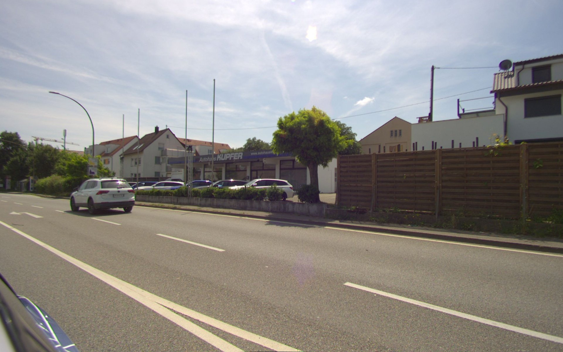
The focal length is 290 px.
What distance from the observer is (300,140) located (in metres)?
11.8

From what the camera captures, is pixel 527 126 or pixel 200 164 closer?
pixel 527 126

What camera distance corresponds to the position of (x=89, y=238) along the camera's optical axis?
7832 millimetres

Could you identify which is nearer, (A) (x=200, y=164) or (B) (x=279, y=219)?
(B) (x=279, y=219)

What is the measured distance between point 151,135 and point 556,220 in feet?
209

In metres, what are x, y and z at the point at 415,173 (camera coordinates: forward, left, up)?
(8.69, -4.10, 0.04)

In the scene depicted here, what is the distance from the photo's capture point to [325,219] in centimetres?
1004

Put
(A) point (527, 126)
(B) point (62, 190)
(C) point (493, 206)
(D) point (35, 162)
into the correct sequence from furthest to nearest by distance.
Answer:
1. (D) point (35, 162)
2. (B) point (62, 190)
3. (A) point (527, 126)
4. (C) point (493, 206)

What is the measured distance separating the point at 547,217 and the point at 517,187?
850 millimetres

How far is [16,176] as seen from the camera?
206 feet

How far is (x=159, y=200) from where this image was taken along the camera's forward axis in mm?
19633

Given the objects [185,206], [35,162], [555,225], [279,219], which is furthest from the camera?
[35,162]

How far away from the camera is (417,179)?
8.66 meters

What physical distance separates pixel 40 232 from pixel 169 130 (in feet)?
167

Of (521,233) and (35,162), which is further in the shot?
(35,162)

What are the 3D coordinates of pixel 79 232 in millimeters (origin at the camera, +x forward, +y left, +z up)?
(8791, 5935, -1685)

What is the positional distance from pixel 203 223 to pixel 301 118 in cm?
527

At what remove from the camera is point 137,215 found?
13.5 meters

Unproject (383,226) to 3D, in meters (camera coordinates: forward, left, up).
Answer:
(8.32, -3.02, -1.41)

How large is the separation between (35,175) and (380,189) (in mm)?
70814

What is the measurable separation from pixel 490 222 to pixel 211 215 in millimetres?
9931

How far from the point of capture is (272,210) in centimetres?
1267

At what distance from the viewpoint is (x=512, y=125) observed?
60.0 ft
